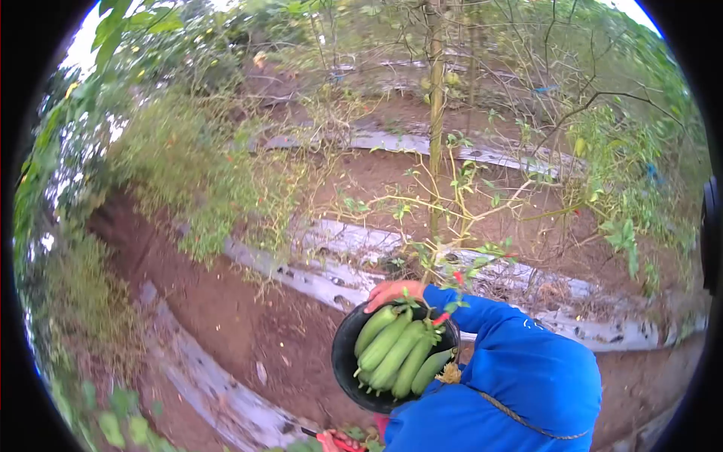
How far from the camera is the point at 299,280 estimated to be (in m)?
1.50

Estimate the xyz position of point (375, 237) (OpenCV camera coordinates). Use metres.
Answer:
(0.057, 0.011, 1.565)

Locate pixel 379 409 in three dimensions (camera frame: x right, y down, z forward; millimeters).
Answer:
(30, 413, 438)

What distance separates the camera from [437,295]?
0.46 metres

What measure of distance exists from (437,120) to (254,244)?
140.4 cm

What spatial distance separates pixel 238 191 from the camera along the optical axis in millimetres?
1032

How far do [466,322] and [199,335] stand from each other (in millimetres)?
2010

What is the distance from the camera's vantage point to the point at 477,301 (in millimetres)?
391

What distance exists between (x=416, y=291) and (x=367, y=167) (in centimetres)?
184.1

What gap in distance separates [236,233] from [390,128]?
1.81m

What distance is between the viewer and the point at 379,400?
19.79 inches

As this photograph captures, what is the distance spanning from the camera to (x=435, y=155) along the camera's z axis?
0.59 m

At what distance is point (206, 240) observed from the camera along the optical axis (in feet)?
3.27

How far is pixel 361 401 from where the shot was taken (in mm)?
453

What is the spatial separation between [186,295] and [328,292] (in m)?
1.59

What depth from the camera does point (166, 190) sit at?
1153 mm

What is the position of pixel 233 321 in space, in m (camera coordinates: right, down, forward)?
(-1.064, 0.683, 1.529)
